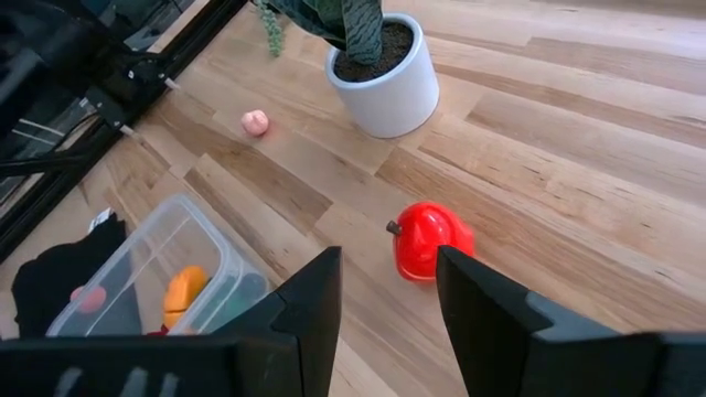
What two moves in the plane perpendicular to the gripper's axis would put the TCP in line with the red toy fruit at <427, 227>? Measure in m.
Right 0.037 metres, down 0.050 metres.
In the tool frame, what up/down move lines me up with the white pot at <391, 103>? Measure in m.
Up 0.024 metres.
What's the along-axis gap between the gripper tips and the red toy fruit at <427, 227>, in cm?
13.1 centimetres.
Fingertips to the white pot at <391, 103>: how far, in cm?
24.0 centimetres.
